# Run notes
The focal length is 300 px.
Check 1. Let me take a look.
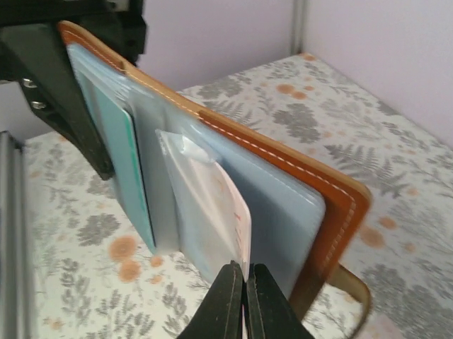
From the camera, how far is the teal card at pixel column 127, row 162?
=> 0.143 metres
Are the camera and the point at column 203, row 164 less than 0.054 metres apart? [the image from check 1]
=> no
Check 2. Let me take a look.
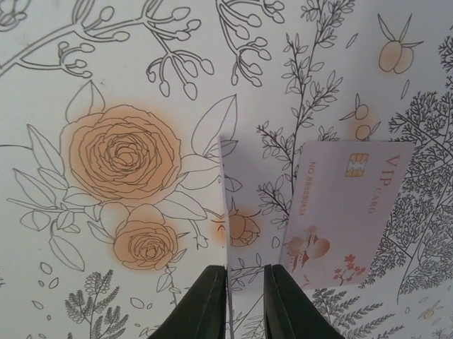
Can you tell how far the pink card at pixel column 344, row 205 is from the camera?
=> 0.139 metres
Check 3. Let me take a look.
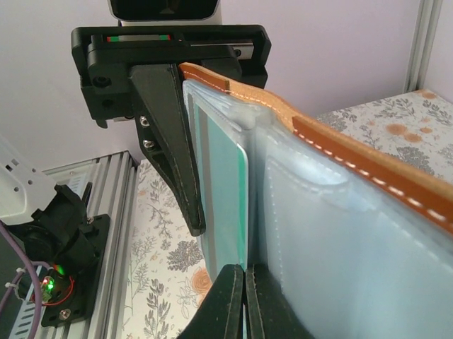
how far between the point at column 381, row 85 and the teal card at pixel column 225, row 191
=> 0.759 metres
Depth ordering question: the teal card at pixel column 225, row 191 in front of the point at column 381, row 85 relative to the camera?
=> yes
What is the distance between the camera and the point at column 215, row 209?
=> 0.120 metres
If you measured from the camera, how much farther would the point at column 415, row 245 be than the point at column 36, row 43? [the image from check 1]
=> 0.263 metres
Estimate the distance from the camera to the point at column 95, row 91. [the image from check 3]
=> 0.158 metres
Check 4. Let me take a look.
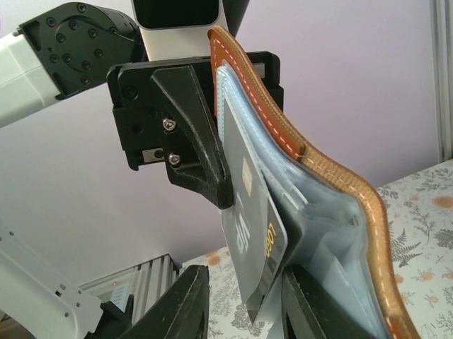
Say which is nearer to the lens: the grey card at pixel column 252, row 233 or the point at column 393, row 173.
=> the grey card at pixel column 252, row 233
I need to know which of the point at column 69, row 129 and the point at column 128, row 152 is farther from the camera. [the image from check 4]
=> the point at column 69, row 129
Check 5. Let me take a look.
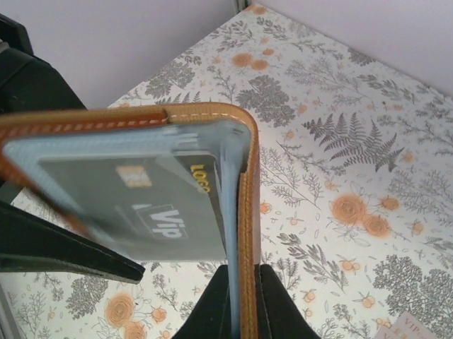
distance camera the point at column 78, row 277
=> 0.450 metres
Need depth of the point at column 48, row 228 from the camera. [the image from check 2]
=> 0.118 metres
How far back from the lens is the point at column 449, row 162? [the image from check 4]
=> 0.671 metres
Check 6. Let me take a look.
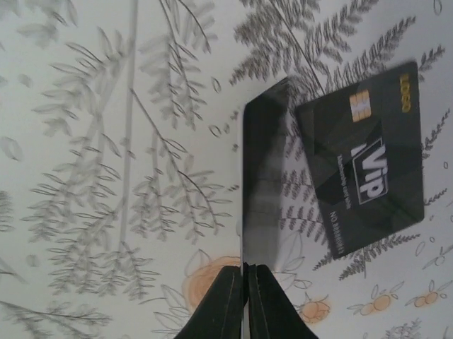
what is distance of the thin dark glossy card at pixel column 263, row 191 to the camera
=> 0.128 metres
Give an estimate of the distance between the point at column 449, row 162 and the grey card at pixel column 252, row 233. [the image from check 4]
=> 0.764 metres
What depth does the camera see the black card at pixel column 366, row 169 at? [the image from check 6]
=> 0.133 metres
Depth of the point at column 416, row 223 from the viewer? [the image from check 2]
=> 0.154 metres
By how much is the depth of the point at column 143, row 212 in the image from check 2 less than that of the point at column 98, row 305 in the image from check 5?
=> 0.301 metres
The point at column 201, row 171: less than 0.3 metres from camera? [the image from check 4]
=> yes
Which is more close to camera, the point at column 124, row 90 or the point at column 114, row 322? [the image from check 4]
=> the point at column 124, row 90
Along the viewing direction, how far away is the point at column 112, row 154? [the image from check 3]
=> 0.753 metres
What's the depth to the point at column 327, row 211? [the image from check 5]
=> 0.417 metres
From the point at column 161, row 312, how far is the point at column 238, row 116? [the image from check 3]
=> 0.407 metres
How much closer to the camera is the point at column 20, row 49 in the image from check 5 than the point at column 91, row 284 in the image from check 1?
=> 0.286 metres
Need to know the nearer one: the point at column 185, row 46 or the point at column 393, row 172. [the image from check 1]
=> the point at column 393, row 172
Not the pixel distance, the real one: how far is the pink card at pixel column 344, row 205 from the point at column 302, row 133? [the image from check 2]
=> 0.045 metres
